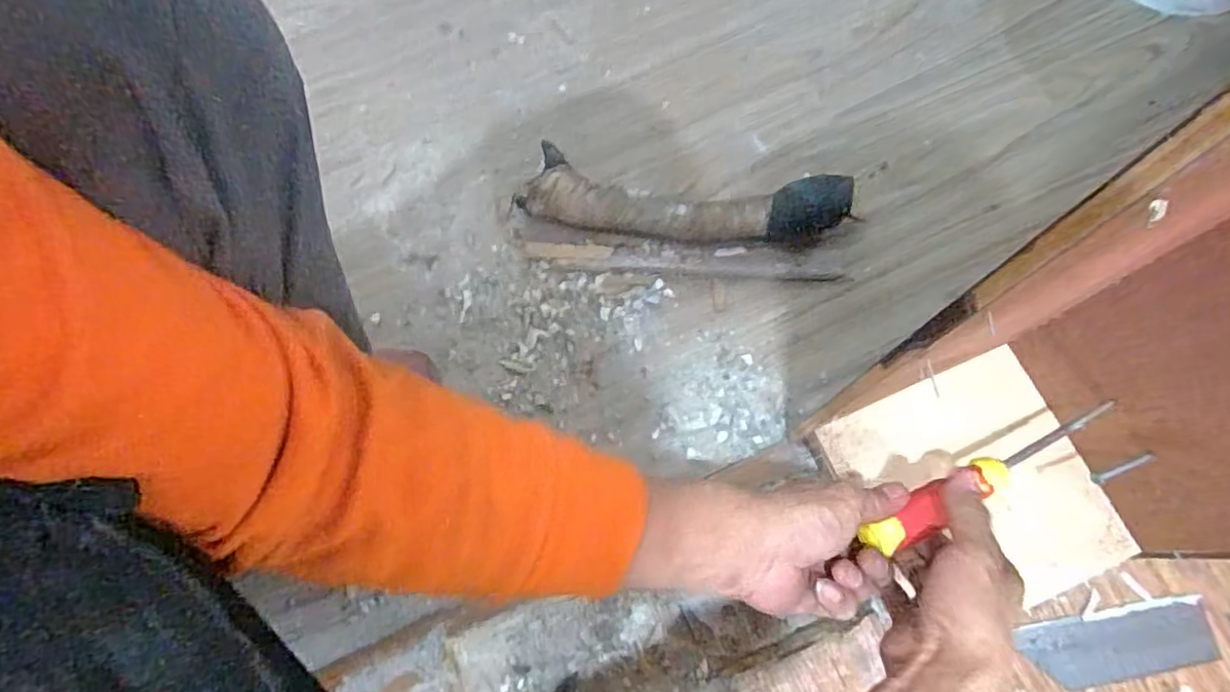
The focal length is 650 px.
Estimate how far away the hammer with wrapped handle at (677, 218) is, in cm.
62.0
